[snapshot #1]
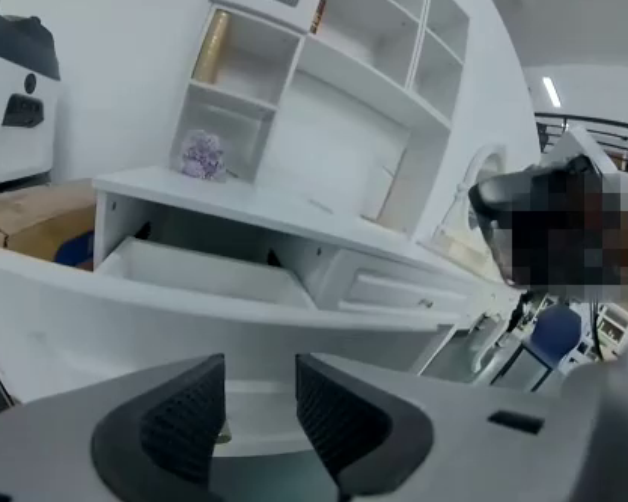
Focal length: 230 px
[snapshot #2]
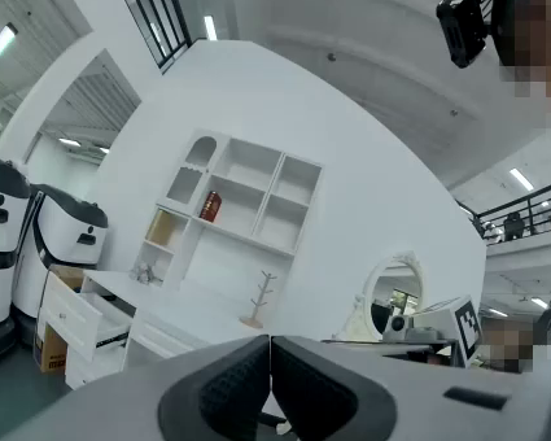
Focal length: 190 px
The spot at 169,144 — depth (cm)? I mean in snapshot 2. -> approximately 163.5 cm
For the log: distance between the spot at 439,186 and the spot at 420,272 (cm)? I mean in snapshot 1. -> approximately 100.9 cm
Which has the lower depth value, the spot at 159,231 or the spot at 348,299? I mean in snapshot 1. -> the spot at 348,299
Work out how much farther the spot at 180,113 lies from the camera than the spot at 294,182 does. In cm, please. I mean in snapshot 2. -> approximately 26.2 cm
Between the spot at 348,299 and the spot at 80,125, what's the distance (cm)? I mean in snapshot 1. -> approximately 106.5 cm
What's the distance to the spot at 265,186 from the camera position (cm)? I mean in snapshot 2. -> approximately 150.0 cm
